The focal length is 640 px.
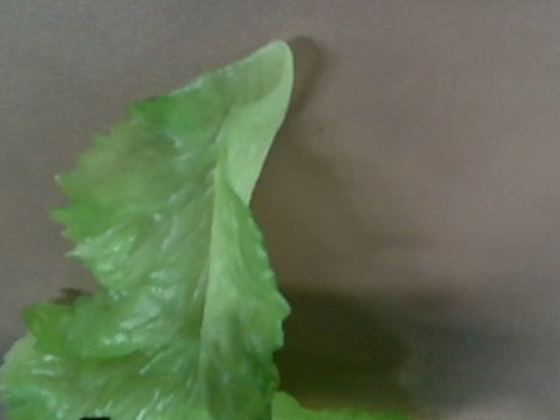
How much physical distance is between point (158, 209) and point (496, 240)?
0.073 m

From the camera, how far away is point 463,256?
0.141m

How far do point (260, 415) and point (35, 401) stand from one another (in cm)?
6.5

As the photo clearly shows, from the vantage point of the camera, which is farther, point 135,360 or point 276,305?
point 135,360

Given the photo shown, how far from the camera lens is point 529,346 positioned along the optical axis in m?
0.151

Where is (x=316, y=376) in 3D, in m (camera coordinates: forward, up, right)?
(0.174, -0.046, 0.010)

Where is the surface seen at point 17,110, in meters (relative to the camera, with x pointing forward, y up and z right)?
(0.150, 0.023, -0.059)

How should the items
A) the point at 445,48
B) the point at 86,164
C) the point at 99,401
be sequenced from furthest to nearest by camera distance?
the point at 99,401
the point at 86,164
the point at 445,48

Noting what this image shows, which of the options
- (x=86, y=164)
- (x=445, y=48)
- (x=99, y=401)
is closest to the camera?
(x=445, y=48)

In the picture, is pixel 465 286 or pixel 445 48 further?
pixel 465 286

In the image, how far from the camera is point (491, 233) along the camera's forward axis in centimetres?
13.6

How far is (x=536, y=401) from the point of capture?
0.160m

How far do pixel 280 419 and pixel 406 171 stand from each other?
6.9 cm

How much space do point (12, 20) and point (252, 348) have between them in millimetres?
85

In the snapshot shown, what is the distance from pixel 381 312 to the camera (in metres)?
0.155

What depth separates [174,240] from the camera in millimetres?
137

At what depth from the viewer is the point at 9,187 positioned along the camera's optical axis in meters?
0.164

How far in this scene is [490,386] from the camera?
161 millimetres

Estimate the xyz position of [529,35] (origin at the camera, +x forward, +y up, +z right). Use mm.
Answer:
(111, 32, 45)

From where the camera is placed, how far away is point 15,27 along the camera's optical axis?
0.137 m

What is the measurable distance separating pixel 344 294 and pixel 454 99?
0.188 feet
